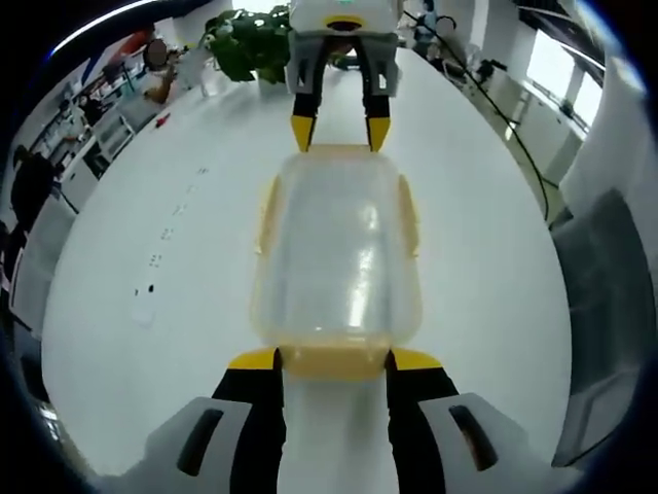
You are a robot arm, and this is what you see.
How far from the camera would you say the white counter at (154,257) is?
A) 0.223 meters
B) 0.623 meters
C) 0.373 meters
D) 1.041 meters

A

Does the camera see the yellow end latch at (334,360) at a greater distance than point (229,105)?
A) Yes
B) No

B

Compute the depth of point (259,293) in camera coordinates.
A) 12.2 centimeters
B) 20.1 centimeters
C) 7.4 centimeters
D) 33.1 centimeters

B

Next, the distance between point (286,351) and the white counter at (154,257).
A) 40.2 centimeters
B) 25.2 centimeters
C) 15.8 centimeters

B

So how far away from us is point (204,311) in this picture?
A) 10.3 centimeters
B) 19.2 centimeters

B

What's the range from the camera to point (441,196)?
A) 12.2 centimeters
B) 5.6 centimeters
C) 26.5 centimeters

C

